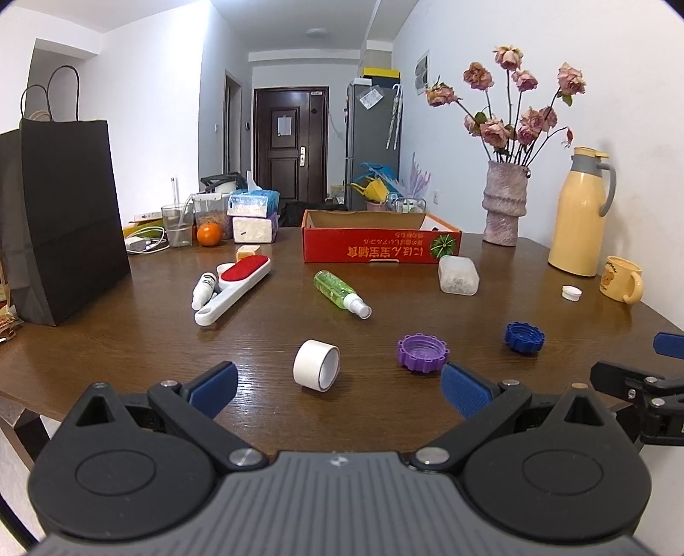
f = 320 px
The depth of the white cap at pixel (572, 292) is 19 inches.
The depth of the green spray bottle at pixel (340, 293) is 17 inches.
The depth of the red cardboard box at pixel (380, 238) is 24 inches.
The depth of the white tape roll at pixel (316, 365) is 11 inches.
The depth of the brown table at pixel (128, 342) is 13 inches.
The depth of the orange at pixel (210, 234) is 29 inches.
